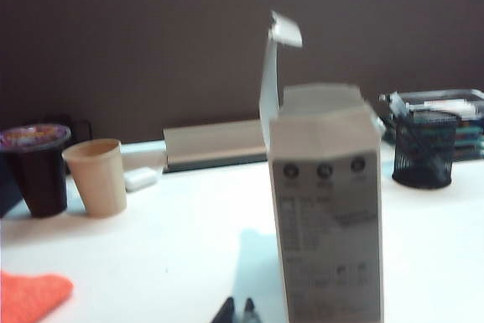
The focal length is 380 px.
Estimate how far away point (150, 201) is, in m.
0.56
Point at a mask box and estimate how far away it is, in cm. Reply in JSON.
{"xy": [332, 208], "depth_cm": 26.7}
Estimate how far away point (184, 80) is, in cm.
72.3
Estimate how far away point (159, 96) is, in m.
0.73
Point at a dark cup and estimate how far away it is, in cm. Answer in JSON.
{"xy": [39, 167], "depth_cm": 49.5}
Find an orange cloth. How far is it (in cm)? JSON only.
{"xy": [30, 296], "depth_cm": 35.0}
